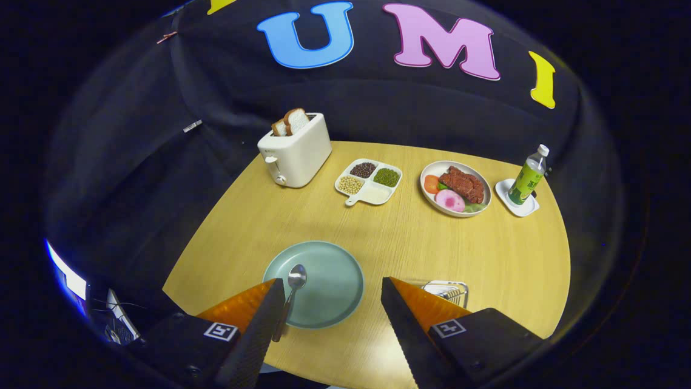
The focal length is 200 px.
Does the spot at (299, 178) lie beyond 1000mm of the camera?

no

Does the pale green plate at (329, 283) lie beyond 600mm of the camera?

no

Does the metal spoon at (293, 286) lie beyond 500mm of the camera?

no

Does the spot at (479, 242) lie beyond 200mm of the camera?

yes

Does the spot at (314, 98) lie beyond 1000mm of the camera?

no

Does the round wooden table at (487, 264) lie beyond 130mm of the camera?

yes

